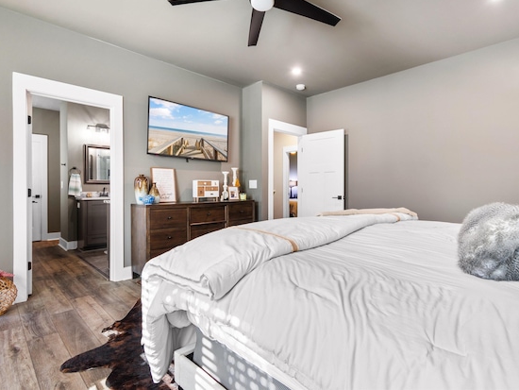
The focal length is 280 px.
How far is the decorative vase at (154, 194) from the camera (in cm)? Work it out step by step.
Endpoints: (151, 183), (157, 203)
Real size ≈ 25.1 cm
Size in the image = √((157 - 151)² + (203 - 183)²) = 21 px
Distance from the camera = focal length · real size / size in the image = 280 · 25.1 / 21 = 334.7 cm
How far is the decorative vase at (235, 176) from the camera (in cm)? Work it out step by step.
Endpoints: (234, 167), (236, 187)
Real size ≈ 30.3 cm
Size in the image = √((236 - 234)² + (187 - 167)²) = 20 px
Distance from the camera = focal length · real size / size in the image = 280 · 30.3 / 20 = 424.2 cm
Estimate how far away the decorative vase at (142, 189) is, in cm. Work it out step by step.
Endpoints: (141, 174), (141, 204)
Real size ≈ 34.9 cm
Size in the image = 204 - 174 = 30 px
Distance from the camera = focal length · real size / size in the image = 280 · 34.9 / 30 = 325.7 cm
